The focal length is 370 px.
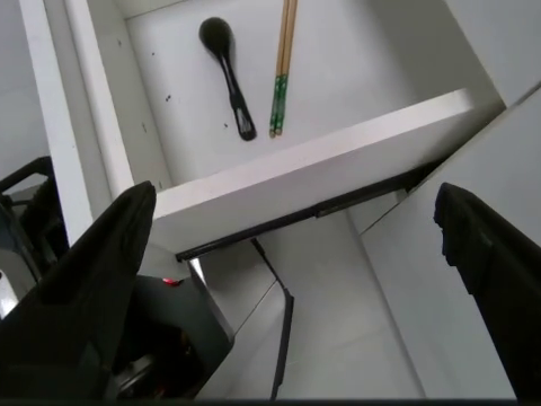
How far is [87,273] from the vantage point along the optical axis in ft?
0.269

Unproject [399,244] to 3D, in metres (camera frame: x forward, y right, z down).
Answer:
(0.472, 0.166, 0.053)

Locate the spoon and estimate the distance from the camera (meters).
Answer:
(229,76), 0.425 meters

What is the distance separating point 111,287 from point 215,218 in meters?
0.219

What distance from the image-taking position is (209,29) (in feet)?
1.423

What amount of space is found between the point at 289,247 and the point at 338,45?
1.407ft

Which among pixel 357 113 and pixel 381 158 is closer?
pixel 381 158

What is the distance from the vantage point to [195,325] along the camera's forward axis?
49.2cm

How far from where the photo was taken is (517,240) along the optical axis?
0.090 meters

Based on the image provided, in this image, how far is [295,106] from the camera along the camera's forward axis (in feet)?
1.394

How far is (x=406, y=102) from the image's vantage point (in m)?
0.419

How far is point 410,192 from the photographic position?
408 millimetres

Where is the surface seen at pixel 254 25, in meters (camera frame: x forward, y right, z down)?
(0.453, -0.020, -0.220)

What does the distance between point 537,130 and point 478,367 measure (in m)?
0.264

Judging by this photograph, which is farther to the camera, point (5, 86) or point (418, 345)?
point (5, 86)

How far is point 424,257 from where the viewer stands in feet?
1.355

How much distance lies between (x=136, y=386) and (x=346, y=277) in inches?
16.65
